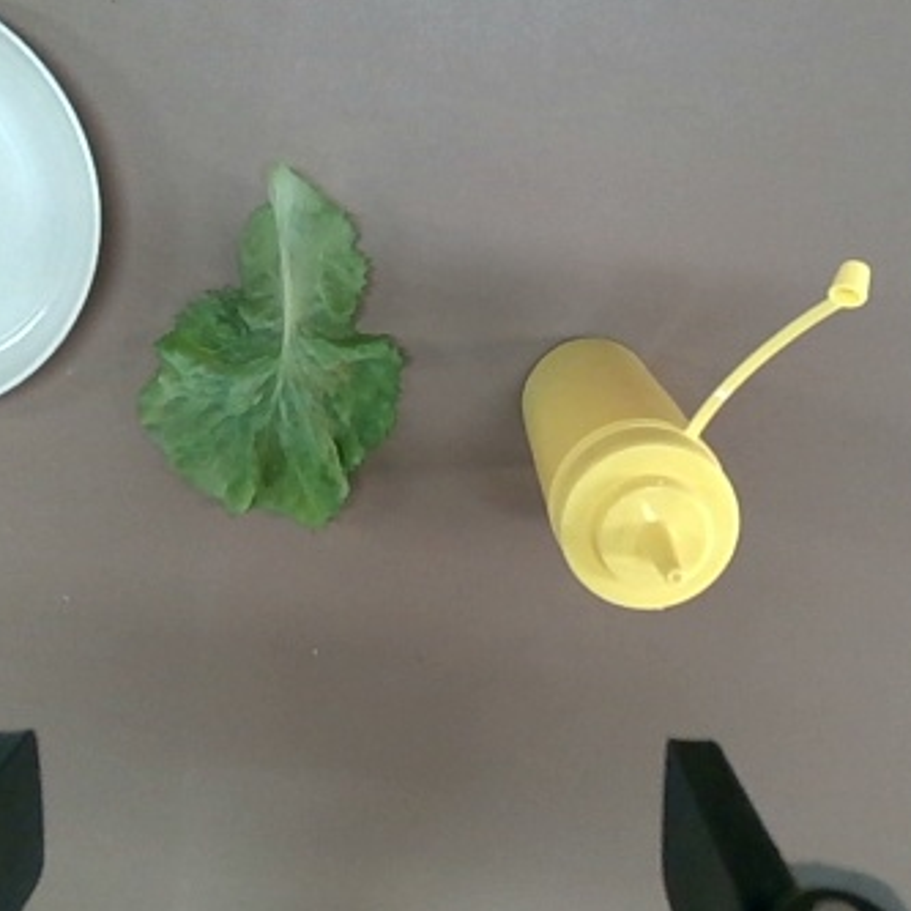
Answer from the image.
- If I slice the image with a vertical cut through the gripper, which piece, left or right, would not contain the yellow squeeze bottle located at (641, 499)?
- Left
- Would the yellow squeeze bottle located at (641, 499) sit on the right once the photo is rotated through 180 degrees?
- No
